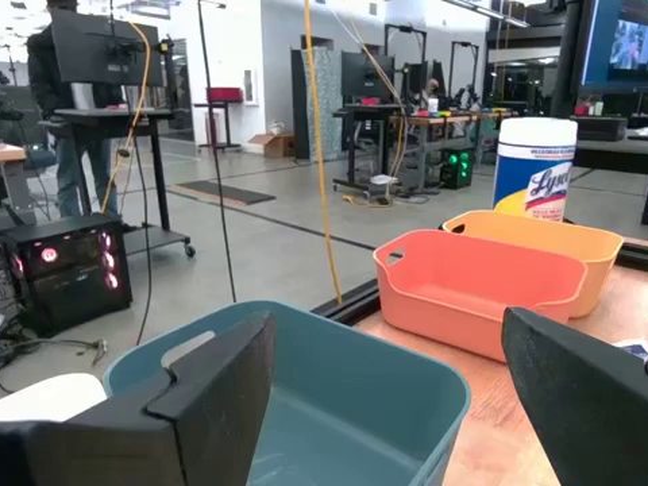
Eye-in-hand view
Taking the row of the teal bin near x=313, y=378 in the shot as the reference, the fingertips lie above it.
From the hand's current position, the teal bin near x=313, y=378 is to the left.
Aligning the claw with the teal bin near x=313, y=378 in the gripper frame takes 4 centimeters to the left and 16 centimeters down.
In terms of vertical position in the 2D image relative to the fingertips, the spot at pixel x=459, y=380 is further down.
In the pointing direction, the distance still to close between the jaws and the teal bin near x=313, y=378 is 19 centimeters.
